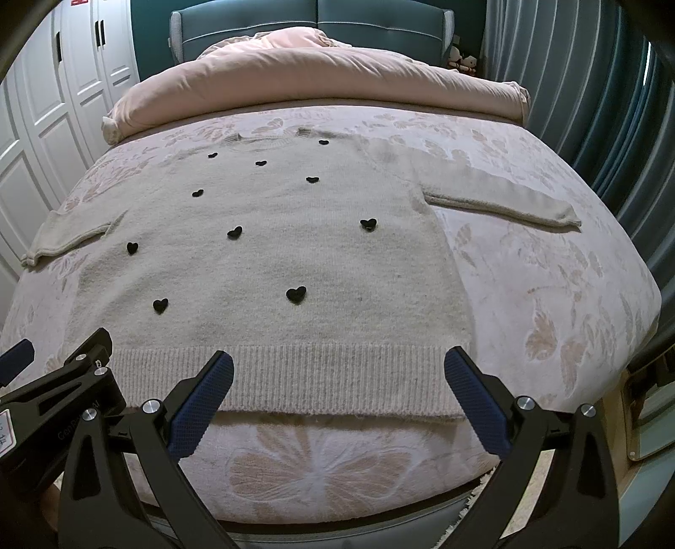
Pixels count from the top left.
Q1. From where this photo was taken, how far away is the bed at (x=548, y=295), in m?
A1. Approximately 0.266 m.

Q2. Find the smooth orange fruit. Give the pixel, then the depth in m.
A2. Smooth orange fruit not visible.

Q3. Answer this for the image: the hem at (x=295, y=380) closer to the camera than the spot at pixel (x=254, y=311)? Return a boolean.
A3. True

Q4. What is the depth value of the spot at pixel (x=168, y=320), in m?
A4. Approximately 0.221 m.

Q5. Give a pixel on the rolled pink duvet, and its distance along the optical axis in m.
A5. (x=320, y=80), 0.628 m

